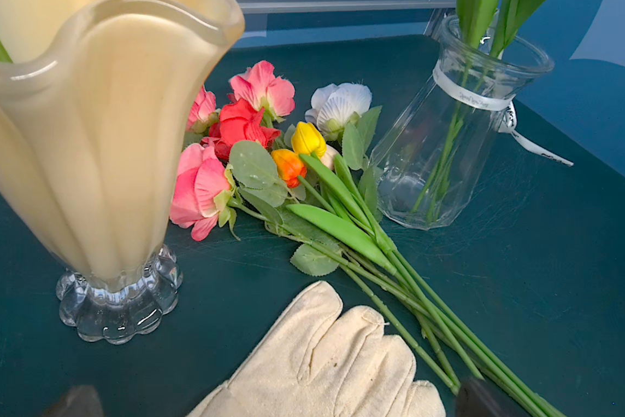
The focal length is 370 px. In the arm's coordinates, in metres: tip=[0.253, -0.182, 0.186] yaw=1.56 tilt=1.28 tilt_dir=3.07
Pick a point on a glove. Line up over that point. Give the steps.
Glove: pixel (317, 404)
Where the gripper would land: below the image
Offset right in the image ≈ 0.059 m
Offset up in the image ≈ 0.046 m
Image right, in the arm's axes = (cos(yaw), sin(yaw)) = (cos(1.56), sin(1.56)) = (0.011, 1.000)
Image up, in the arm's axes = (-sin(yaw), cos(yaw)) = (-1.000, 0.011)
Move = offset right × image right + offset up × image up = 0.059 × (0.011, 1.000) + 0.046 × (-1.000, 0.011) = (-0.045, 0.060) m
Target = tip + move = (0.253, -0.182) + (-0.045, 0.060) = (0.208, -0.122) m
Distance to move = √((-0.045)² + 0.060²) = 0.075 m
Already lined up (within 0.02 m)? 0.075 ≥ 0.02, so no
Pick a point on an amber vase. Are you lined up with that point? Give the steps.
Amber vase: pixel (34, 80)
Where the gripper would land: below the image
Offset right in the image ≈ -0.078 m
Offset up in the image ≈ 0.058 m
Image right, in the arm's axes = (cos(yaw), sin(yaw)) = (cos(1.56), sin(1.56)) = (0.011, 1.000)
Image up, in the arm's axes = (-sin(yaw), cos(yaw)) = (-1.000, 0.011)
Move = offset right × image right + offset up × image up = -0.078 × (0.011, 1.000) + 0.058 × (-1.000, 0.011) = (-0.059, -0.077) m
Target = tip + move = (0.253, -0.182) + (-0.059, -0.077) = (0.194, -0.259) m
Distance to move = √((-0.059)² + (-0.077)²) = 0.097 m
Lined up (within 0.02 m)? 0.097 ≥ 0.02, so no
